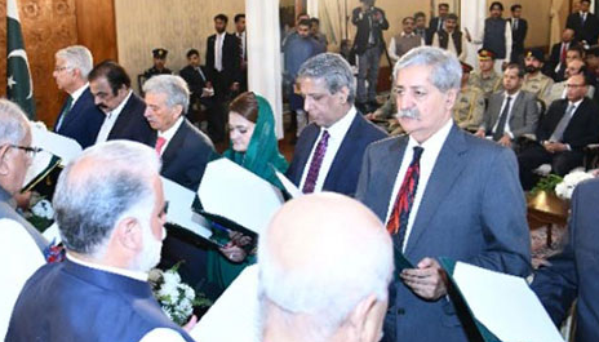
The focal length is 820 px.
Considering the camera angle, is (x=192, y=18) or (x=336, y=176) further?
(x=192, y=18)

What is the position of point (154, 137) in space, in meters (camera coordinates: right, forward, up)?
(-0.86, 4.86, 0.20)

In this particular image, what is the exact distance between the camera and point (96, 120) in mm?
5162

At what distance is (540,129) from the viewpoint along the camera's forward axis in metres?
8.37

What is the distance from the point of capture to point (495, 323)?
1.87m

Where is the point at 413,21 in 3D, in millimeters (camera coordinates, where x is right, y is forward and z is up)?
(1913, 13831, 2507)

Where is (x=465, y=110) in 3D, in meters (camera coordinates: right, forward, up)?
(1.90, 9.41, 0.69)

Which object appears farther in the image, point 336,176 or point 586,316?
point 336,176

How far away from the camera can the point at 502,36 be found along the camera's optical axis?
13.5 m

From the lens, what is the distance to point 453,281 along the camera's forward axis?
6.28ft

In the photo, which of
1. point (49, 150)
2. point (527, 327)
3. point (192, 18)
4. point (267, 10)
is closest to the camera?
point (527, 327)

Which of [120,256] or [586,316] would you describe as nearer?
[120,256]

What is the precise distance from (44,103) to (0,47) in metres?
0.89

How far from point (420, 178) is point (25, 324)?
4.83ft

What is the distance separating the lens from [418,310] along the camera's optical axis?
8.81 feet

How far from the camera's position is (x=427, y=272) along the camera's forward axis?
2.38m

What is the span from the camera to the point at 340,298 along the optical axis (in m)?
1.21

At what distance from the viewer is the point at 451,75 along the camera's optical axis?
8.88 feet

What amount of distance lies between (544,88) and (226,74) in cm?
458

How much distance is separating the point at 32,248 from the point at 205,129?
401 inches

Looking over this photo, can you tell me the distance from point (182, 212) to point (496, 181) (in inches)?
59.7

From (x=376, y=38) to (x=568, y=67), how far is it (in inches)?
229

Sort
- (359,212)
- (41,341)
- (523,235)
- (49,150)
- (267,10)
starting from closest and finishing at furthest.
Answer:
(359,212) → (41,341) → (523,235) → (49,150) → (267,10)
